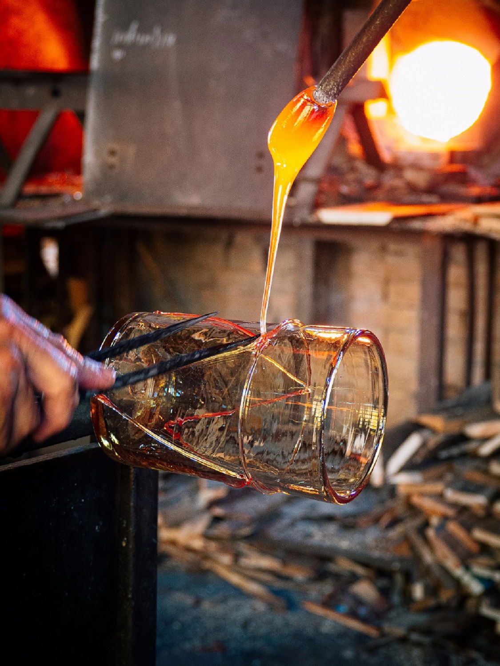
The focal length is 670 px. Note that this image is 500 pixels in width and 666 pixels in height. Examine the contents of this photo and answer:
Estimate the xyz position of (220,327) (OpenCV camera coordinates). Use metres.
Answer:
(-0.06, -0.01, 1.27)

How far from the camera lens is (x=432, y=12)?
229 inches

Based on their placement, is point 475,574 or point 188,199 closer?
point 475,574

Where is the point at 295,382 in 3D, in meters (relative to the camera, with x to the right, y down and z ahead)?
(0.08, 0.08, 1.15)

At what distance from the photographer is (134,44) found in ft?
16.4

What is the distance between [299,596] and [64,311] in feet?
12.3

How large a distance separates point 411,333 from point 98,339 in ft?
10.6

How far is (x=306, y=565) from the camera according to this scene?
16.2ft

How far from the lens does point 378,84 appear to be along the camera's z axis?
4.80 metres

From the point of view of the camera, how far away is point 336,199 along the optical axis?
5.95 meters

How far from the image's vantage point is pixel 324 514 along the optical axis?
5.43 meters

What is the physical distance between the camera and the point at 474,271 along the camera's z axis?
599 cm

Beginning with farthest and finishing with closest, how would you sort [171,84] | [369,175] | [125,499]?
[369,175]
[171,84]
[125,499]

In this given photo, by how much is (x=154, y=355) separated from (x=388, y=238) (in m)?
4.77

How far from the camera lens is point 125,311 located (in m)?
7.94

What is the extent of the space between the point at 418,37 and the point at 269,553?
14.9ft

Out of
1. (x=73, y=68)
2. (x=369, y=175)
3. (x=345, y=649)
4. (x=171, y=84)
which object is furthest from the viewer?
(x=73, y=68)

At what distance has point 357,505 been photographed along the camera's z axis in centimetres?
557

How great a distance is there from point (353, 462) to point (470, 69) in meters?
5.25

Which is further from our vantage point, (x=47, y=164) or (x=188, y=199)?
(x=47, y=164)

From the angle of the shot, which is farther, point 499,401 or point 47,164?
point 47,164

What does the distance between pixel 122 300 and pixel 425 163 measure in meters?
3.70

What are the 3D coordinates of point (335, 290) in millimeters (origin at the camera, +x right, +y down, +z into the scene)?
(861, -428, 6770)
